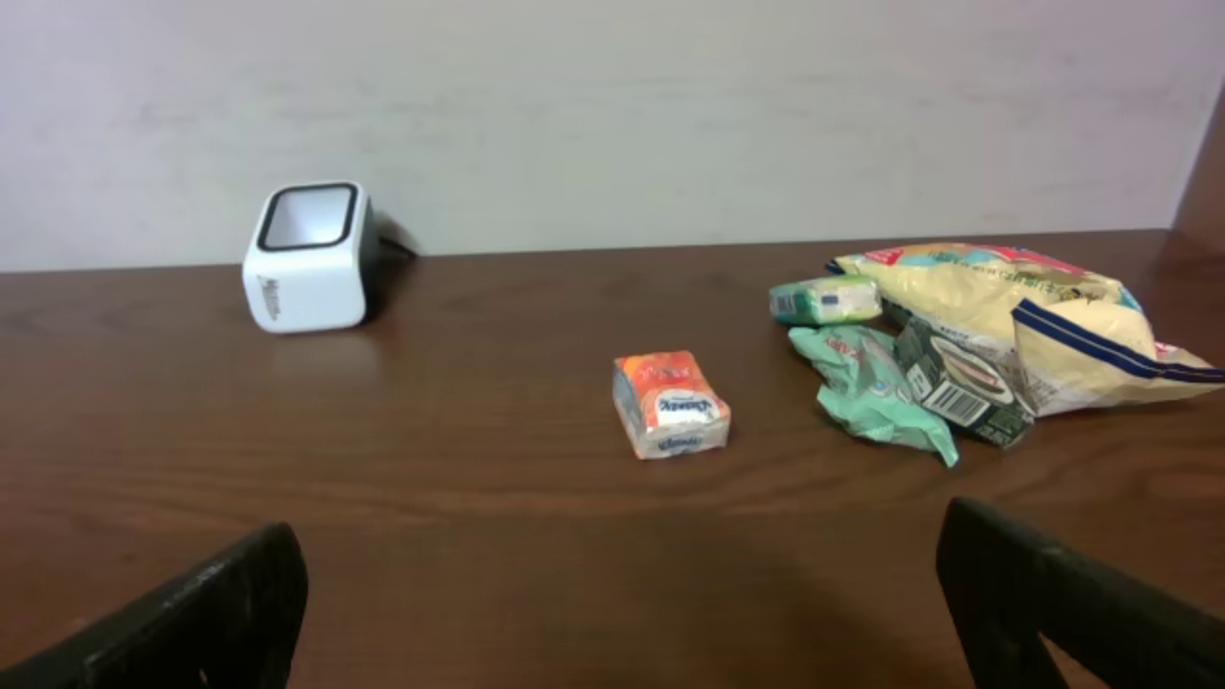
Compared to 3cm, is the small packet at (674, 412) wider? yes
How far off is the small packet at (674, 412) from whoever took this picture? In centimeters, please. 35.2cm
